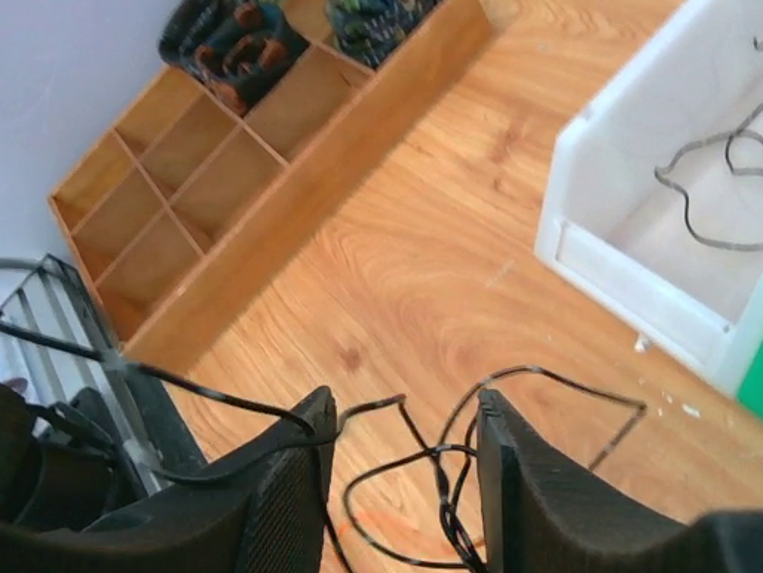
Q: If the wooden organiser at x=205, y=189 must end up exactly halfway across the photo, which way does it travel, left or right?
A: right
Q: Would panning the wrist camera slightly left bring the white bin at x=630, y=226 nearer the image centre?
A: no
